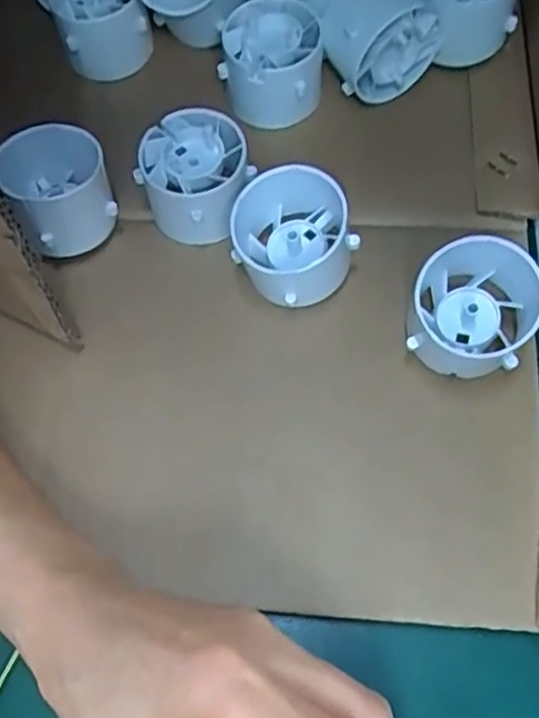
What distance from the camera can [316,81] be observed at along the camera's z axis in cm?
34.7

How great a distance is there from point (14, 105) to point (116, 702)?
32.3cm

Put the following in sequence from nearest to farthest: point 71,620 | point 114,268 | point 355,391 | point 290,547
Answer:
point 71,620 < point 290,547 < point 355,391 < point 114,268

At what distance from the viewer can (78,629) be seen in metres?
0.20

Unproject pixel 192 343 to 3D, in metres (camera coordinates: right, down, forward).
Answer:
(-0.036, -0.006, 0.313)

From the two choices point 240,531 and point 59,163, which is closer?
point 240,531

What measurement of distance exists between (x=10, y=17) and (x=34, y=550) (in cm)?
29.7

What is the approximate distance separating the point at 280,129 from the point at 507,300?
15.0cm

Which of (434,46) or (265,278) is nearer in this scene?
(265,278)

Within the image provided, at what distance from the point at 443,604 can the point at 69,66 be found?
1.062 feet

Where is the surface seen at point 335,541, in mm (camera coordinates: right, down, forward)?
(28, 76, 273)

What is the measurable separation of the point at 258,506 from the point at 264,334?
0.267 feet

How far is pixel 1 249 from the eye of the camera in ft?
0.82

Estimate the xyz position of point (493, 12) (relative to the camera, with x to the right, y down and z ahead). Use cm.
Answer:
(10.7, -16.4, 35.3)

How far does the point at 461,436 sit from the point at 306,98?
182 mm

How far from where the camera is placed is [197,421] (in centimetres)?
29.8

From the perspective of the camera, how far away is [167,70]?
1.262 ft

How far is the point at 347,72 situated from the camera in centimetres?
35.1

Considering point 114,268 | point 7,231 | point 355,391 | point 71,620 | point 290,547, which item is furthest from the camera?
point 114,268

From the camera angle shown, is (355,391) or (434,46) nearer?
(355,391)

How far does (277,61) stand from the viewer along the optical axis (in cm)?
33.7

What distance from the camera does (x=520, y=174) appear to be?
0.34 metres

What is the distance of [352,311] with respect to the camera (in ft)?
1.04
